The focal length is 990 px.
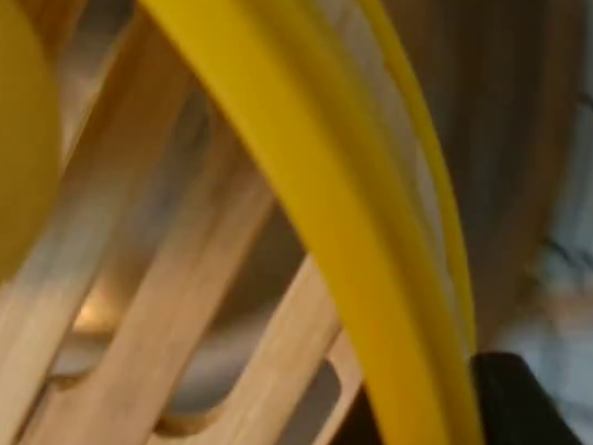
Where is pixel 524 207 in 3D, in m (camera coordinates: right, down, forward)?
(0.053, -0.003, 0.228)

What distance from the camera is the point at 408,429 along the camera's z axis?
7.7 centimetres

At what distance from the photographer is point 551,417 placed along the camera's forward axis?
98mm

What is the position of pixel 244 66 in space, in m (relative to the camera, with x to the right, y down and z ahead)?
(-0.003, -0.010, 0.063)

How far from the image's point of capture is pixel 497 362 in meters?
0.112

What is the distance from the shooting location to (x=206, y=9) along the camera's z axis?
6.2 centimetres

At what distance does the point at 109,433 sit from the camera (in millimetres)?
127

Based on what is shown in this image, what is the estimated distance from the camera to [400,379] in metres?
0.075

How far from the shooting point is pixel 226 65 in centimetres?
6.3

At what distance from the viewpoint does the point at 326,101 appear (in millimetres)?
65

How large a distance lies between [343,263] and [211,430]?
0.060 metres

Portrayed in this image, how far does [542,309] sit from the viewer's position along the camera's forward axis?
0.267 metres

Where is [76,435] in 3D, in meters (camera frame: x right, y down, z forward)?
(-0.027, 0.026, 0.128)
